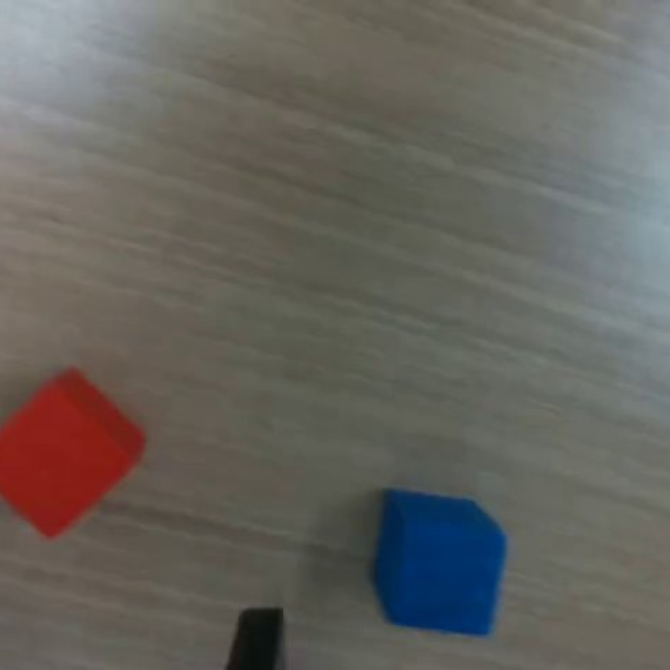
Q1. Checking: how far is the red cube at column 69, row 445 from my camera right now?
1: 89.0 centimeters
2: 40.6 centimeters
3: 18.6 centimeters
4: 194.8 centimeters
A1. 3

Q2. Estimate the blue cube at column 441, row 547's real width, not how big it looks in the image.
1: 3.2 centimeters
2: 6.2 centimeters
3: 11.8 centimeters
4: 22.5 centimeters
A2. 1

Q3. Give your best guess for how wide the red cube at column 69, row 445 is.
1: 3.3 centimeters
2: 0.3 centimeters
3: 0.7 centimeters
4: 1.5 centimeters
A3. 1

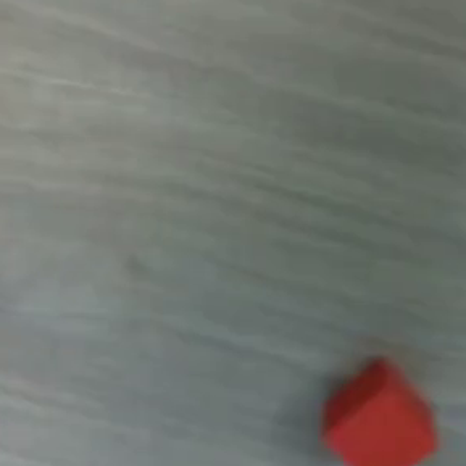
Q4. Checking: how far is the red cube at column 378, row 421 from my camera right now?
1: 44.8 centimeters
2: 68.7 centimeters
3: 29.2 centimeters
4: 19.0 centimeters
A4. 3

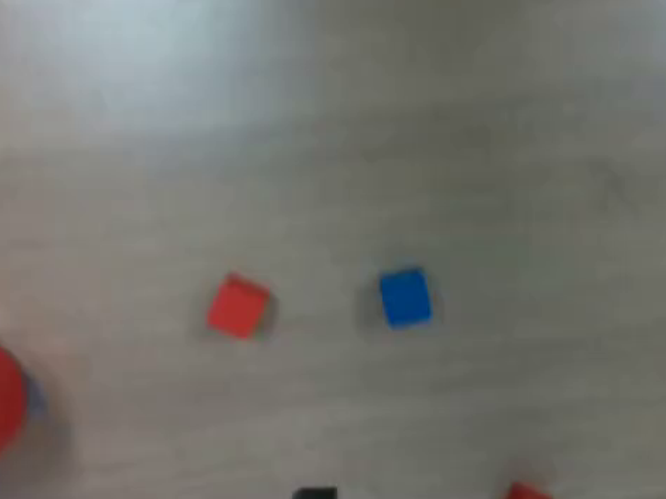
Q5. Checking: how far is the blue cube at column 402, row 289 from my camera right now?
1: 81.9 centimeters
2: 46.8 centimeters
3: 26.8 centimeters
A5. 2

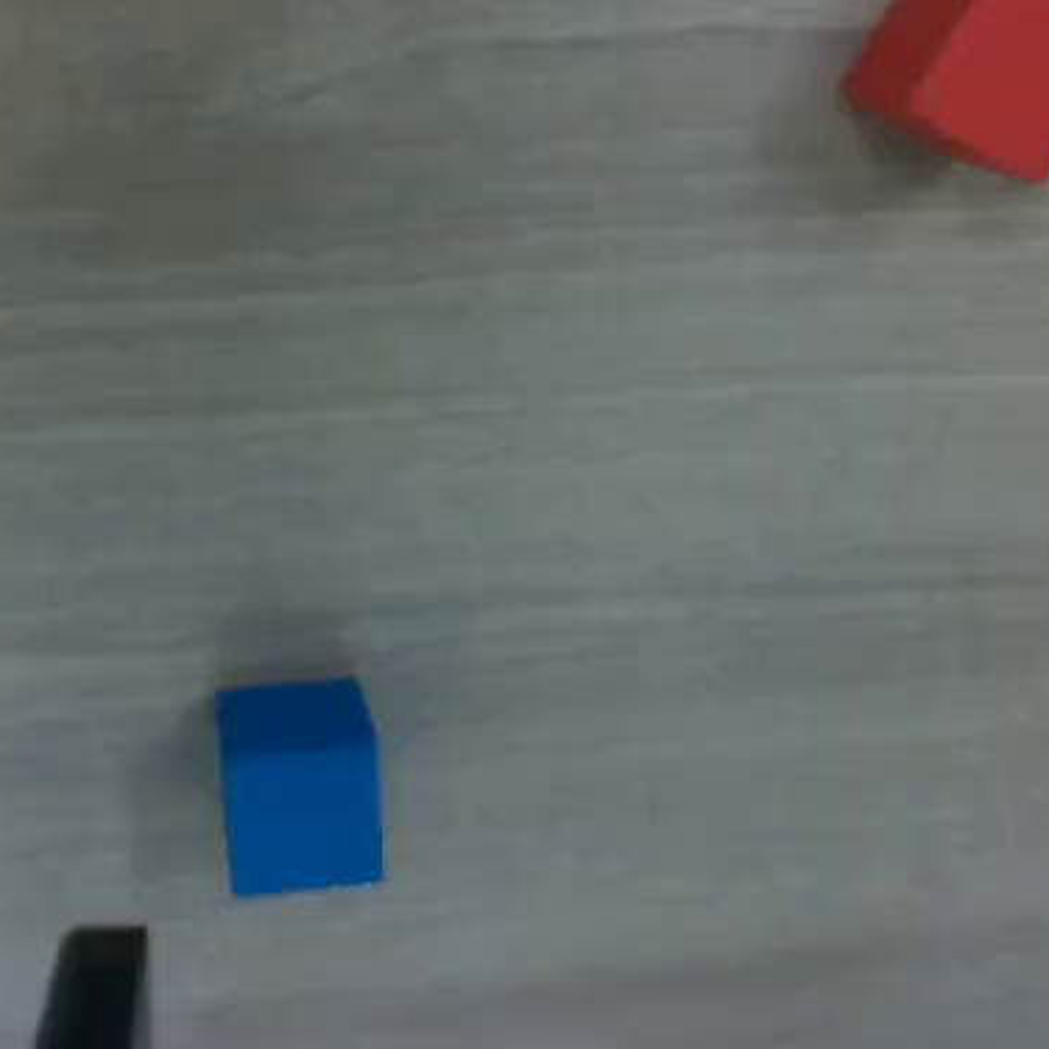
Q6. Checking: how far is the red cube at column 991, row 65 from my camera right now?
1: 126.6 centimeters
2: 73.8 centimeters
3: 25.1 centimeters
4: 43.0 centimeters
A6. 3

